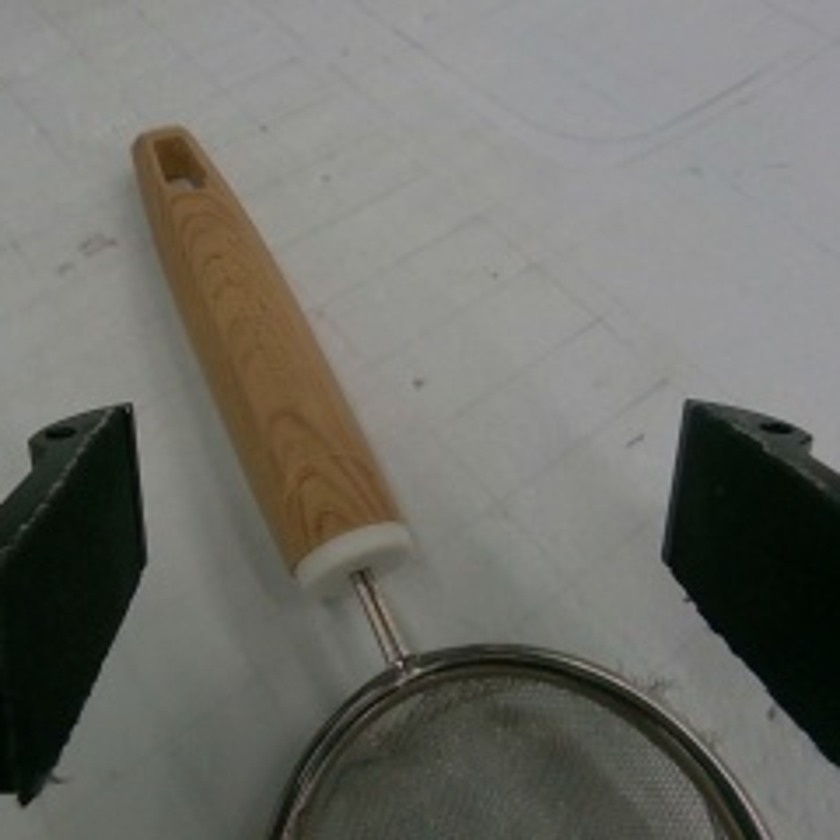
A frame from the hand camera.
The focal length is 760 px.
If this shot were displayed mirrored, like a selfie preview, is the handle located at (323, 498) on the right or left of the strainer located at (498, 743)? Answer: Right
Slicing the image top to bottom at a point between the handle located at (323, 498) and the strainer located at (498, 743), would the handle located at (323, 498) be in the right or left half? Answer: Left
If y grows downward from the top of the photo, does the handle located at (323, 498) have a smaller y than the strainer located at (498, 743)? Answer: Yes
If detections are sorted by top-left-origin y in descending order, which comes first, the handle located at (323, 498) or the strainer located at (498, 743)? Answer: The strainer
